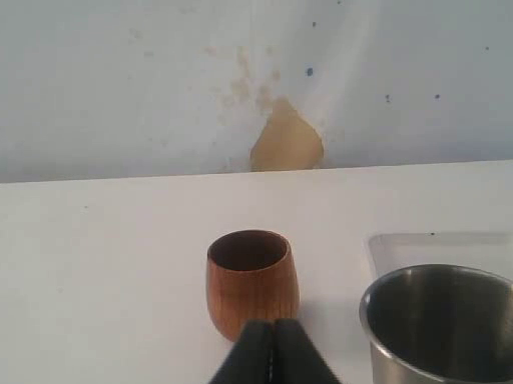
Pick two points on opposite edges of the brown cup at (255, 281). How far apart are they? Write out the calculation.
True span ≈ 6.9 cm
Opposite edges: (206, 292), (295, 273)
Apparent span = √((295 − 206)² + (292 − 273)²) = 91 px
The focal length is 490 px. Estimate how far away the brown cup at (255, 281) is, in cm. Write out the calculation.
Distance = focal length × true span ÷ apparent span = 490 × 6.9 ÷ 91 = 37.2 cm
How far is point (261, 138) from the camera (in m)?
0.712
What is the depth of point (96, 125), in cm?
69.8
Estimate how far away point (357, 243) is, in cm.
53.4
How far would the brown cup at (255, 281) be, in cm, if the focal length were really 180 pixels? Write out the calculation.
Distance = focal length × true span ÷ apparent span = 180 × 6.9 ÷ 91 = 13.6 cm
